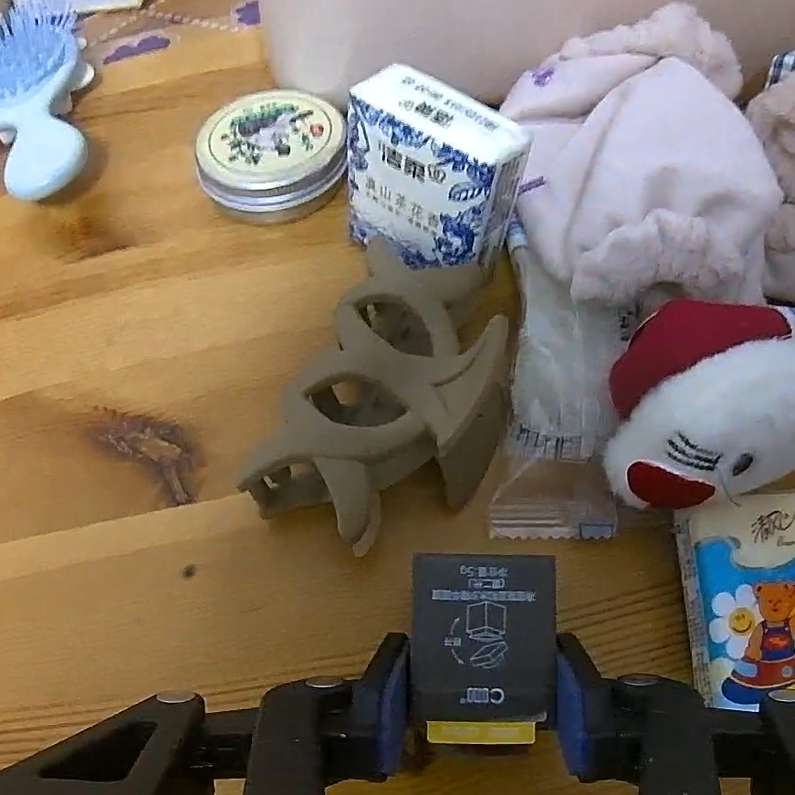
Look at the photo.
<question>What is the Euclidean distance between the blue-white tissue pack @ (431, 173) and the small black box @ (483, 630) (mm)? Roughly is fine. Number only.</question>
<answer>112</answer>
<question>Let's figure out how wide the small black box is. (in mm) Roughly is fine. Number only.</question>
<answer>29</answer>
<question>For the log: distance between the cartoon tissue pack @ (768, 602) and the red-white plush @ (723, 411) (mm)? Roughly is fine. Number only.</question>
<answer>56</answer>
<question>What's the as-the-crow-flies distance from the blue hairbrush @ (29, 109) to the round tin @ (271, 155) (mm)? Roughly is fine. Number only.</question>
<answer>121</answer>
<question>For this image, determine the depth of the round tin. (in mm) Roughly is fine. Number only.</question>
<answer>196</answer>
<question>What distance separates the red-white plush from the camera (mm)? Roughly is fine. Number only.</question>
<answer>146</answer>
